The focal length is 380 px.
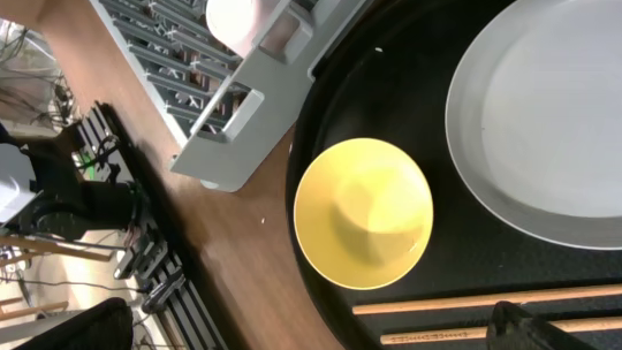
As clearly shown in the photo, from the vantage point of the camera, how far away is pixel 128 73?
0.57m

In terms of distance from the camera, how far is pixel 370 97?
35.3 centimetres

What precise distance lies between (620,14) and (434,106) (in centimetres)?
13.3

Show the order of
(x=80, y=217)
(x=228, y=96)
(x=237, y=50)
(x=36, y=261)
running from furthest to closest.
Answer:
(x=36, y=261), (x=80, y=217), (x=228, y=96), (x=237, y=50)

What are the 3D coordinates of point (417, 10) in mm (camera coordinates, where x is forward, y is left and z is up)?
(331, -94, 144)

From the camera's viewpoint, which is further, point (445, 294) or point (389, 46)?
point (389, 46)

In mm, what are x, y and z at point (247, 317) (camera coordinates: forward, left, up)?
(411, 71, -158)

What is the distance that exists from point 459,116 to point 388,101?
0.225ft

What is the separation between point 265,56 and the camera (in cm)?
31.4

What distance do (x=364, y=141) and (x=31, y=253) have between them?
2828mm

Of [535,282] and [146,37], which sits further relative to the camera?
[146,37]

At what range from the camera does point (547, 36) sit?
0.908 feet

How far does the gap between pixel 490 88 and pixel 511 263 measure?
5.35 inches

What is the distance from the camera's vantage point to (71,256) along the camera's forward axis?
6.675ft

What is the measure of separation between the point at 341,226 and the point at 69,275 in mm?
2396

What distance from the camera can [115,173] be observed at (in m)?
0.53

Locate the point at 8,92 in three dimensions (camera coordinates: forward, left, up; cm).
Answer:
(216.3, 177.2, 48.3)

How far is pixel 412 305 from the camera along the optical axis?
1.023 ft

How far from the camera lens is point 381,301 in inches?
12.90

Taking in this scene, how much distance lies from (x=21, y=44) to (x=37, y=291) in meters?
1.53

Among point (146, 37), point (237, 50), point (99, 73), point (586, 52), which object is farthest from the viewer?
point (99, 73)

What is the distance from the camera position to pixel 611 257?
9.76 inches
